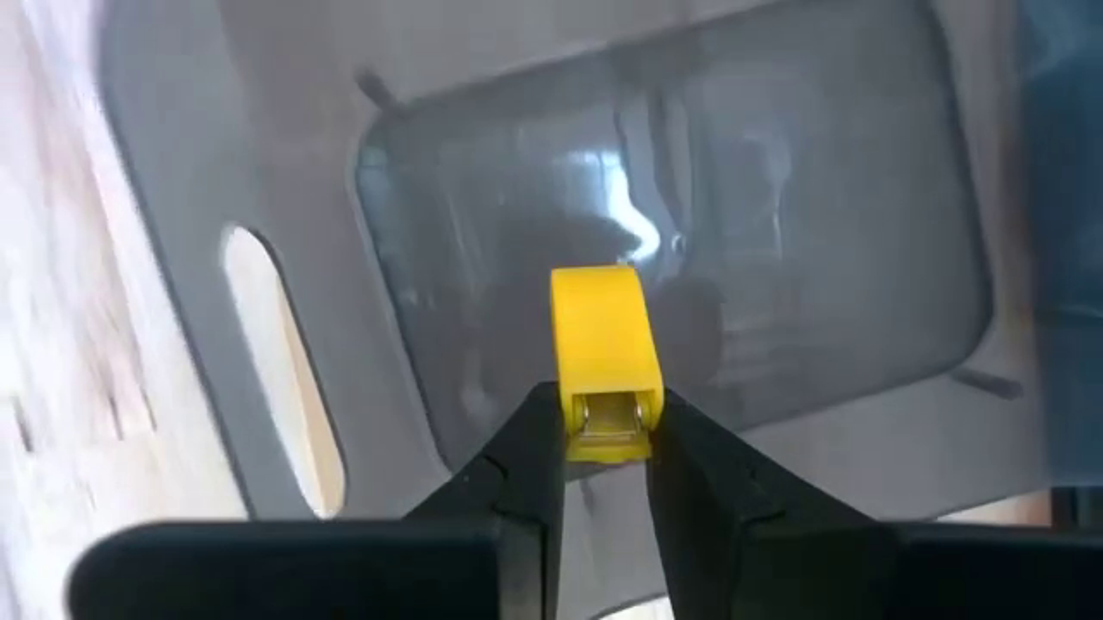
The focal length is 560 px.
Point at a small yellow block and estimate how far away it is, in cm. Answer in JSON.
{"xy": [610, 376], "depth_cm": 9.6}
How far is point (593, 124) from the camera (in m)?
0.161
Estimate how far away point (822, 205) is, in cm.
16.5
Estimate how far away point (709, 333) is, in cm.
16.8
